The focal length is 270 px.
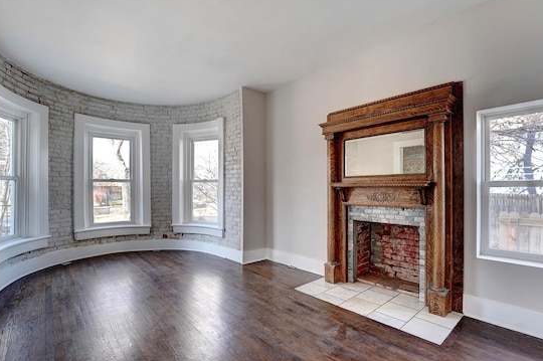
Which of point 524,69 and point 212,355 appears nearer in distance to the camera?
point 212,355

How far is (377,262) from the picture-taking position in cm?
384

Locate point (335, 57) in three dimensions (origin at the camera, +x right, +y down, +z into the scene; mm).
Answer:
(828, -1600, 3678)

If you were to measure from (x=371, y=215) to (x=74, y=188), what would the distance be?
4761mm

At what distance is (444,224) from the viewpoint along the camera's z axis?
2.72m

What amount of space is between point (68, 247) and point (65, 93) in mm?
2622

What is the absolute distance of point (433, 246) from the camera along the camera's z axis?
278 centimetres

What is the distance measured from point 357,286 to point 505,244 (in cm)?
159

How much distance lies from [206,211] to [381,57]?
3.95 metres

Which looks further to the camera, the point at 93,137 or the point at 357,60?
the point at 93,137

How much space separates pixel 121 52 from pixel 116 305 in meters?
2.97

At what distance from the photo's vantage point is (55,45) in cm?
317

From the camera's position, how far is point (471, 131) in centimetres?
272

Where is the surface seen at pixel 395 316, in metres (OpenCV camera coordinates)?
(1.21, 1.33, 2.67)

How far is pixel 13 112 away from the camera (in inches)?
149

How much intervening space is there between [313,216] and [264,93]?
2343 millimetres

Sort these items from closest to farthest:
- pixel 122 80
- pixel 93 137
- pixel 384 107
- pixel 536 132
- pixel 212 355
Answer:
pixel 212 355, pixel 536 132, pixel 384 107, pixel 122 80, pixel 93 137

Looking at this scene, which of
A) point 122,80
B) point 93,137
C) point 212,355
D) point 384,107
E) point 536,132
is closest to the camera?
point 212,355

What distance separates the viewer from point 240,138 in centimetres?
465

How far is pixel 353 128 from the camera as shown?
3470 millimetres

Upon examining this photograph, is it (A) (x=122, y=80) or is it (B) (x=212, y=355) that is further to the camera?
(A) (x=122, y=80)

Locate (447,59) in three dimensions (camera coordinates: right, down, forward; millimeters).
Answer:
(1794, -1226, 2907)

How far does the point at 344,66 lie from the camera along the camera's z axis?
3.77 metres
